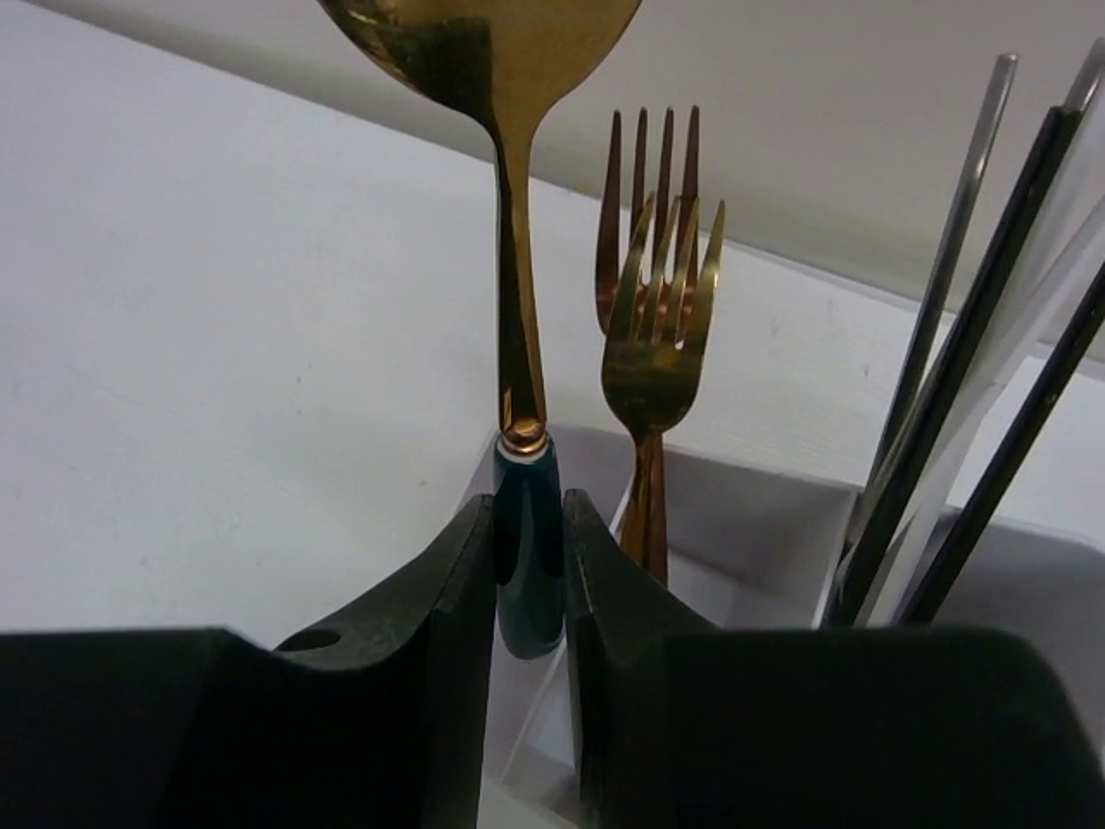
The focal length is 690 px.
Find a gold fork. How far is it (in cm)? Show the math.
Location: (653, 353)
Endpoints: (602, 378), (694, 393)
Size in pixels = √((694 - 602)² + (393 - 378)²) = 93 px
Actual size ≈ 2.2 cm
Distance from the camera = focal length · actual size / size in pixels = 690 · 2.2 / 93 = 16.3 cm
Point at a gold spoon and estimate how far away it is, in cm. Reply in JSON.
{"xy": [496, 61], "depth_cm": 10.0}
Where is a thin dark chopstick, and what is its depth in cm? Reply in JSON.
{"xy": [953, 551], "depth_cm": 14.7}
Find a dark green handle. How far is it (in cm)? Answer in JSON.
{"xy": [527, 482], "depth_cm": 12.2}
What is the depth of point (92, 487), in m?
0.284
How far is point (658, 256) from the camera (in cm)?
16.0
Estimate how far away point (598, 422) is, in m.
0.289
